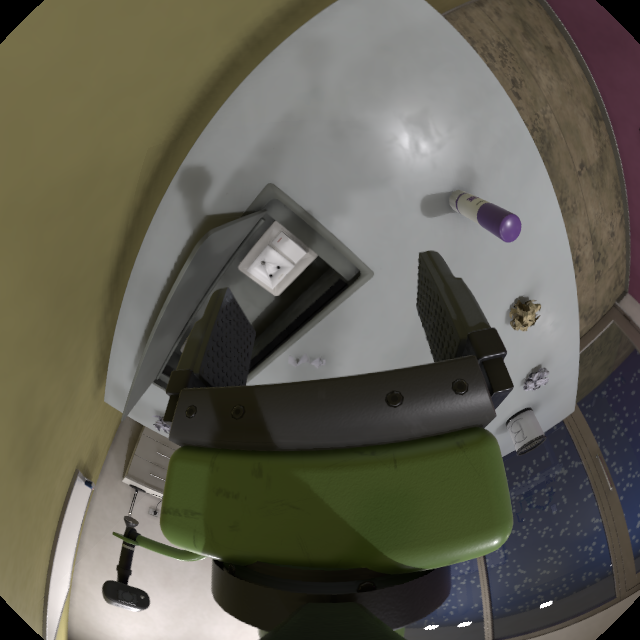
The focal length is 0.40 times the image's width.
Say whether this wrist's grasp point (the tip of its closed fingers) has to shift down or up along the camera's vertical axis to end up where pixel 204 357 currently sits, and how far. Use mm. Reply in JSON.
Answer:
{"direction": "down", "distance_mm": 27}

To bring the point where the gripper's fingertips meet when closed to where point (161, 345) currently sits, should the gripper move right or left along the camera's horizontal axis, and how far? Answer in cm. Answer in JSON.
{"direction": "left", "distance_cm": 18.9}

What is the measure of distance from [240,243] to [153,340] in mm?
136

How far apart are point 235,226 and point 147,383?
1.070ft

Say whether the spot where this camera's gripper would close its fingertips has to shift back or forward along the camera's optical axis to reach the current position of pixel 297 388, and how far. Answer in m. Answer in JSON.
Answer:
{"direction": "back", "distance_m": 0.062}

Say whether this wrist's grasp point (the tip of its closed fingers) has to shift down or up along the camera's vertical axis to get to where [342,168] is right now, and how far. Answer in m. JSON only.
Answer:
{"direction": "up", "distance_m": 0.134}

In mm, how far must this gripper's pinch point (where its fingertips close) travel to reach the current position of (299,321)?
208

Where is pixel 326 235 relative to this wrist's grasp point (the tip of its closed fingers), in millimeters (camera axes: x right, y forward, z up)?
(3, 127, 77)

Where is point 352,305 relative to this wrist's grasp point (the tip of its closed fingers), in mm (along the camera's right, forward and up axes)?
(37, 184, 6)

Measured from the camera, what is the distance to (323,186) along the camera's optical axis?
0.227m

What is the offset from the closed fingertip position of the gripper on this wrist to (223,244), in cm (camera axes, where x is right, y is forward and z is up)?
(-8.4, 6.4, 5.0)

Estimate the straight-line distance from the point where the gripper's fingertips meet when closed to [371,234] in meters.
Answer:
0.158

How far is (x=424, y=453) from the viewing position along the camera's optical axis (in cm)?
4.9

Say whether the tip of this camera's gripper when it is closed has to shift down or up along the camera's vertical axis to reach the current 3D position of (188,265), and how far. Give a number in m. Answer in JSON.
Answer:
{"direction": "up", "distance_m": 0.024}

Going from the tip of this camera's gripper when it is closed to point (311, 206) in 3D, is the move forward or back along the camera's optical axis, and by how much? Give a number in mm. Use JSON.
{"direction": "forward", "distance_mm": 109}

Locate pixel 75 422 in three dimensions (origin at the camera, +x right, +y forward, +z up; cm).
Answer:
(-56.9, 36.1, -23.9)

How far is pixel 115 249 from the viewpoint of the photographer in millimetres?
241

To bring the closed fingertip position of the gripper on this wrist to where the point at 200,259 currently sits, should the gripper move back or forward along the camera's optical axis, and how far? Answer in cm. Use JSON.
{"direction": "forward", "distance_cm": 3.6}

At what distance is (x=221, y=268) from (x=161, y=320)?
10.9cm

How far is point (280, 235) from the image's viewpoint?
0.343 m
